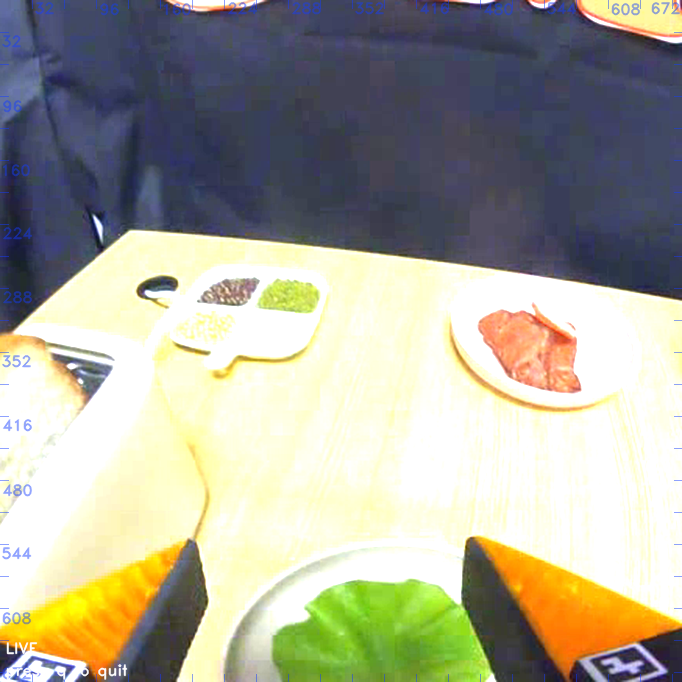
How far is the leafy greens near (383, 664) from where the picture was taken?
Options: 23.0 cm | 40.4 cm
23.0 cm
